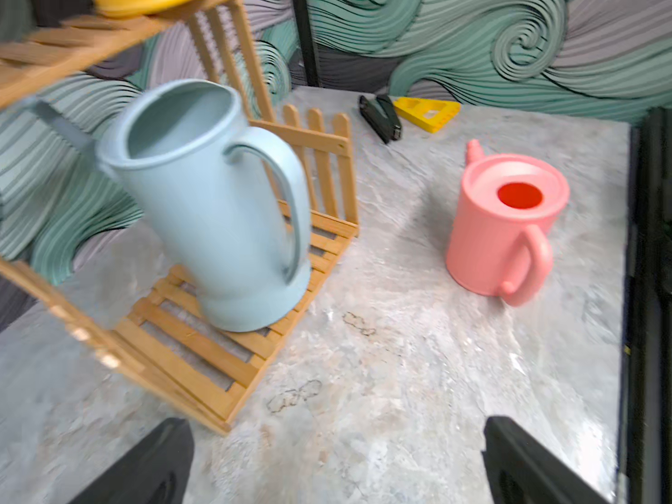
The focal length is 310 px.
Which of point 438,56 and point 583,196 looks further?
point 438,56

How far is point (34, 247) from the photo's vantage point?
1.534ft

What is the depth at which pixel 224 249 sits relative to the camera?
27.7 cm

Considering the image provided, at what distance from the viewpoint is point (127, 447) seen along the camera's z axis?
1.007 feet

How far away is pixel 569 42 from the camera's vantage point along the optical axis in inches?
21.82

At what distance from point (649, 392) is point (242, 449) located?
384 mm

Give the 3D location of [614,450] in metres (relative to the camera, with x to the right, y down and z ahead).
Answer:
(0.238, 0.158, 0.256)

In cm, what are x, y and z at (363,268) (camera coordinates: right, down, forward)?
(3.7, 2.1, 41.1)

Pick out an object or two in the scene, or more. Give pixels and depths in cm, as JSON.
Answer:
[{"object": "pink can", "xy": [504, 231], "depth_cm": 29.1}]

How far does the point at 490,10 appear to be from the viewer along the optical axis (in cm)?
58.8

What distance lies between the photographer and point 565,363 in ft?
0.997

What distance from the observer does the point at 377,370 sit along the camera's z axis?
324 millimetres

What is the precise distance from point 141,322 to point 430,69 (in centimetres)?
73.3

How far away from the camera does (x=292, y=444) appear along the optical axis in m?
0.290

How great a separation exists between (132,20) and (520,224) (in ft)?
1.187

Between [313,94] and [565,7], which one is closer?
[565,7]

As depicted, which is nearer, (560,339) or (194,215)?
(194,215)

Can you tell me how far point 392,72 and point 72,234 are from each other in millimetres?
729
